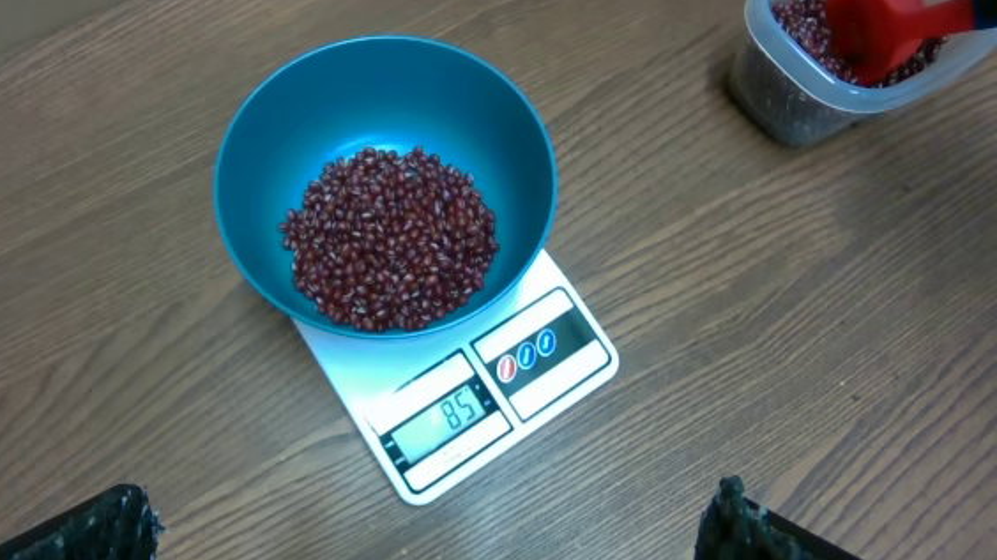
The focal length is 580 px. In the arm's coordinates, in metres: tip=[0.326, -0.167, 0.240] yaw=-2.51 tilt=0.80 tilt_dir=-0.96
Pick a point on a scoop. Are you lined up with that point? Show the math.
Scoop: pixel (881, 25)
Where the gripper would land if lowered vertically: (425, 522)
Error right in the picture ≈ 0.279 m
Error up in the picture ≈ 0.290 m
Picture right, in the arm's axes = (cos(yaw), sin(yaw)) = (cos(-2.51), sin(-2.51)) = (-0.807, -0.590)
Picture up, in the arm's axes = (-sin(yaw), cos(yaw)) = (0.590, -0.807)
Move = error right · picture right + error up · picture up = 0.279 · (-0.807, -0.590) + 0.290 · (0.590, -0.807) = (-0.054, -0.399) m
Goal = tip + move = (0.326, -0.167) + (-0.054, -0.399) = (0.272, -0.566) m
Distance to move = √((-0.054)² + (-0.399)²) = 0.403 m
Lined up (within 0.02 m)? 0.403 ≥ 0.02, so no
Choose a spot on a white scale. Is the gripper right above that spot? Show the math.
White scale: pixel (449, 393)
Where the gripper would land if lowered vertically: (425, 522)
Error right in the picture ≈ 0.013 m
Error up in the picture ≈ 0.071 m
Picture right, in the arm's axes = (cos(yaw), sin(yaw)) = (cos(-2.51), sin(-2.51)) = (-0.807, -0.590)
Picture up, in the arm's axes = (-sin(yaw), cos(yaw)) = (0.590, -0.807)
Move = error right · picture right + error up · picture up = 0.013 · (-0.807, -0.590) + 0.071 · (0.590, -0.807) = (0.031, -0.065) m
Goal = tip + move = (0.326, -0.167) + (0.031, -0.065) = (0.357, -0.232) m
Distance to move = √(0.031² + (-0.065)²) = 0.072 m
Lined up (within 0.02 m)? 0.072 ≥ 0.02, so no
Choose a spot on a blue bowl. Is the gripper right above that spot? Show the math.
Blue bowl: pixel (386, 92)
Where the gripper would land if lowered vertically: (425, 522)
Error right in the picture ≈ -0.026 m
Error up in the picture ≈ 0.236 m
Picture right, in the arm's axes = (cos(yaw), sin(yaw)) = (cos(-2.51), sin(-2.51)) = (-0.807, -0.590)
Picture up, in the arm's axes = (-sin(yaw), cos(yaw)) = (0.590, -0.807)
Move = error right · picture right + error up · picture up = -0.026 · (-0.807, -0.590) + 0.236 · (0.590, -0.807) = (0.160, -0.175) m
Goal = tip + move = (0.326, -0.167) + (0.160, -0.175) = (0.486, -0.342) m
Distance to move = √(0.160² + (-0.175)²) = 0.237 m
Lined up (within 0.02 m)? 0.237 ≥ 0.02, so no
